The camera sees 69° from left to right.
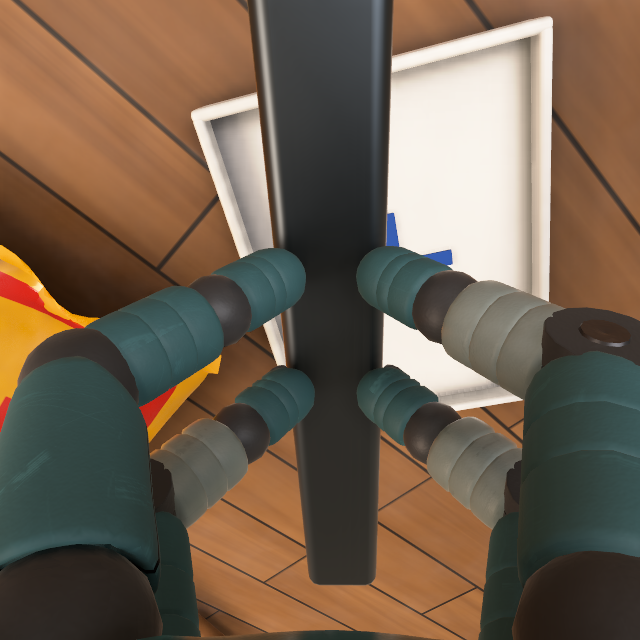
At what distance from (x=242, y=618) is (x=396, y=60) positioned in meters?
0.45

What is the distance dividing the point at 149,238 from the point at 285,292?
148mm

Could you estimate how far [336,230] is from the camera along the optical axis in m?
0.12

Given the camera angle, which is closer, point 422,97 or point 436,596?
point 422,97

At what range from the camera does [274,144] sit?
4.14 inches

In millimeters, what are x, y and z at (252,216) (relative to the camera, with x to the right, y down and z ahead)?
(-32, -48, 216)

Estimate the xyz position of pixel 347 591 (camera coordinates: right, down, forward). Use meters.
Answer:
(0.023, 0.227, 0.387)

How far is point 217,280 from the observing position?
9.7 centimetres

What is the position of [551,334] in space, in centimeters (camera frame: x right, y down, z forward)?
(3.7, 0.2, 7.4)

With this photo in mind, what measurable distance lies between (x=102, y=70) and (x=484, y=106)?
0.16 meters

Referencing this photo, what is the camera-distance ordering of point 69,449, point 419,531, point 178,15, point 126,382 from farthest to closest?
point 419,531 > point 178,15 > point 126,382 > point 69,449

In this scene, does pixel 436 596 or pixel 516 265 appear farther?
pixel 436 596

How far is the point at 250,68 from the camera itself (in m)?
0.19

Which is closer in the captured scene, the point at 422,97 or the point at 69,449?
the point at 69,449

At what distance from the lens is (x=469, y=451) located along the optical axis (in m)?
0.10

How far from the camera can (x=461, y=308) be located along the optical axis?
88 mm

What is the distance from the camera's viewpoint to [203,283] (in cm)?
9.6

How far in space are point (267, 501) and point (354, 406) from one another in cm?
21.6

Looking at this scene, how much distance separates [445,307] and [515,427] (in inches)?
9.08

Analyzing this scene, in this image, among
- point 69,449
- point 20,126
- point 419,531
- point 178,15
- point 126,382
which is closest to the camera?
point 69,449

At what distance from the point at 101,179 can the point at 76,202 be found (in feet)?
0.06

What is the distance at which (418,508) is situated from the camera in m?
0.33

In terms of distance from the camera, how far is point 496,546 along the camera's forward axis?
0.09 meters
